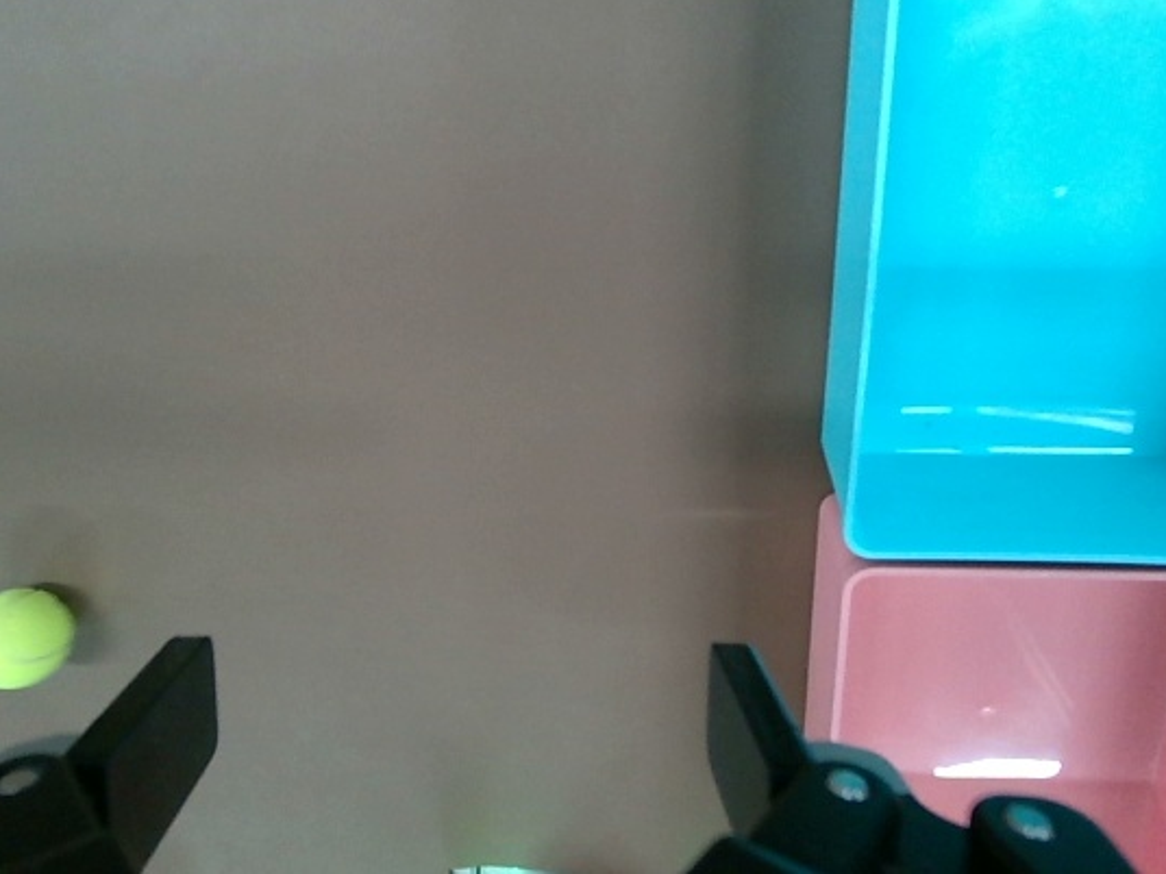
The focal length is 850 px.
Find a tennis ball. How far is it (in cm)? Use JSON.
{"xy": [14, 640], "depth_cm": 53.9}
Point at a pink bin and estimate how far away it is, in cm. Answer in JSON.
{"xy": [995, 679], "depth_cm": 53.1}
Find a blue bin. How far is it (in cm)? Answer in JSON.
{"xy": [1021, 394], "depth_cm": 48.0}
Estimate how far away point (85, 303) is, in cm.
52.8
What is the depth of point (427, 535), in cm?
55.2
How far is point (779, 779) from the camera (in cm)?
11.2
